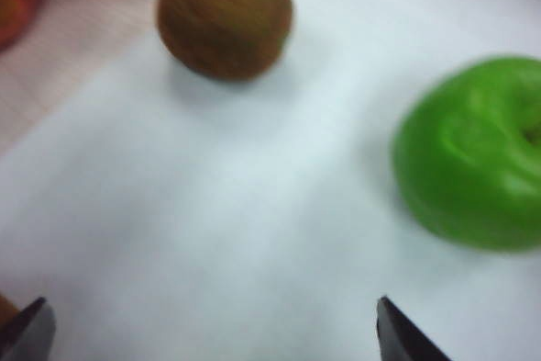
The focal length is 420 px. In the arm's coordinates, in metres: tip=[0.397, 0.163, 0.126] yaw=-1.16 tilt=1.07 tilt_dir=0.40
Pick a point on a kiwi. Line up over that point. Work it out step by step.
Kiwi: pixel (226, 16)
Where the gripper would land: (228, 336)
Gap right in the picture ≈ -0.005 m
Gap up in the picture ≈ 0.129 m
Picture right, in the arm's axes = (cos(yaw), sin(yaw)) = (cos(-1.16), sin(-1.16)) = (0.399, -0.917)
Picture up, in the arm's axes = (-sin(yaw), cos(yaw)) = (0.917, 0.399)
Move = gap right × picture right + gap up × picture up = -0.005 × (0.399, -0.917) + 0.129 × (0.917, 0.399) = (0.116, 0.056) m
Goal = tip + move = (0.397, 0.163) + (0.116, 0.056) = (0.513, 0.219) m
Distance to move = √(0.116² + 0.056²) = 0.129 m
Lined up before moving (within 0.02 m)? 0.129 ≥ 0.02, so no
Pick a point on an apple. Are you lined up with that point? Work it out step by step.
Apple: pixel (477, 151)
Where the gripper would land: (228, 336)
Gap right in the picture ≈ 0.084 m
Gap up in the picture ≈ 0.054 m
Picture right, in the arm's axes = (cos(yaw), sin(yaw)) = (cos(-1.16), sin(-1.16)) = (0.399, -0.917)
Picture up, in the arm's axes = (-sin(yaw), cos(yaw)) = (0.917, 0.399)
Move = gap right × picture right + gap up × picture up = 0.084 × (0.399, -0.917) + 0.054 × (0.917, 0.399) = (0.083, -0.055) m
Goal = tip + move = (0.397, 0.163) + (0.083, -0.055) = (0.480, 0.108) m
Distance to move = √(0.083² + (-0.055)²) = 0.100 m
Lined up (within 0.02 m)? 0.100 ≥ 0.02, so no
